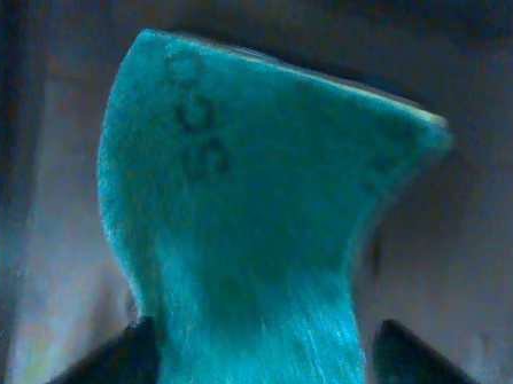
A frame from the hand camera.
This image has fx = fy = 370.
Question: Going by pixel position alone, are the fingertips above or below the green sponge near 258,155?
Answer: below

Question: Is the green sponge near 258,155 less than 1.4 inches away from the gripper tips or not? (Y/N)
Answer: N

